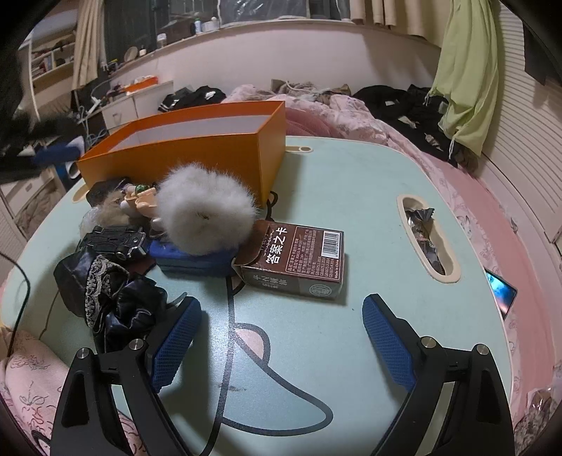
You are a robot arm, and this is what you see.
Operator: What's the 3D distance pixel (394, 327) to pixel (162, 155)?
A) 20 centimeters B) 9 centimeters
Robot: A)
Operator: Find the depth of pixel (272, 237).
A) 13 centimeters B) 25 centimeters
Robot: A)
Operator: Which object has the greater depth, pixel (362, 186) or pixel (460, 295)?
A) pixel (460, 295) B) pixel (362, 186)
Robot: B)
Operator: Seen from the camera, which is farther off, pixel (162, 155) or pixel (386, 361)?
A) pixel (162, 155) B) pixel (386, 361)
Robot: A)
